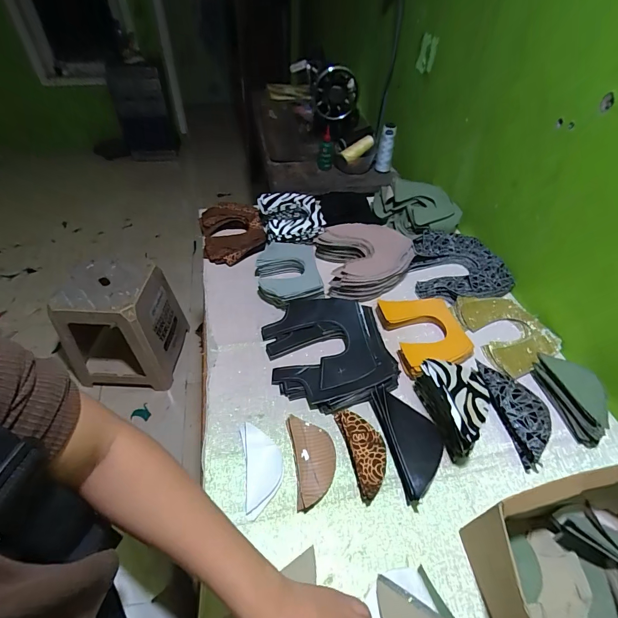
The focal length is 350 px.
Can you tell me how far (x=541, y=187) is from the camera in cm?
61.7

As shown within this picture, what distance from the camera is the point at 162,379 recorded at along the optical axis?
126.5cm

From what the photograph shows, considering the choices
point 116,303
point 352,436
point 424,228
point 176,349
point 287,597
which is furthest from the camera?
point 176,349

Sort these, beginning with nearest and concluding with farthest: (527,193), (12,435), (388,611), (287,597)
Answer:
(12,435) → (287,597) → (388,611) → (527,193)

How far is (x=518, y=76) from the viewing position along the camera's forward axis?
63.7 centimetres

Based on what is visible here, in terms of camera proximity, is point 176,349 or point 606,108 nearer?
point 606,108

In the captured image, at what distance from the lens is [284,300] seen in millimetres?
651

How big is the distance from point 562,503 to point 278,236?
24.25 inches

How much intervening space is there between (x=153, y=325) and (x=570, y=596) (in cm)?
118.6

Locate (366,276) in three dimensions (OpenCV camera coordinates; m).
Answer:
(0.109, -0.061, 0.664)

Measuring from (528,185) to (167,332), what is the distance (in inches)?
46.32

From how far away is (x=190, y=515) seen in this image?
292 millimetres

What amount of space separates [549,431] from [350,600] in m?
0.352

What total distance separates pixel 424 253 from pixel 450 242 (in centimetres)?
7.8

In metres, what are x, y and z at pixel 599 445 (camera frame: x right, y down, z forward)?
(0.410, 0.193, 0.498)

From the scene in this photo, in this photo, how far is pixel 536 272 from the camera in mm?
656

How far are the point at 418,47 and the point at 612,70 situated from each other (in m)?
0.614

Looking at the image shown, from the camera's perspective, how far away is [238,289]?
688mm

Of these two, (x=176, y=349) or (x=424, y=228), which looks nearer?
(x=424, y=228)

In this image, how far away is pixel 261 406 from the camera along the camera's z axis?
52.7 cm

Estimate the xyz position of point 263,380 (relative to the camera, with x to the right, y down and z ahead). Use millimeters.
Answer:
(-72, 113, 557)

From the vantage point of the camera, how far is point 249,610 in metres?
0.280

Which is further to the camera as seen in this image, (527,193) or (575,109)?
(527,193)
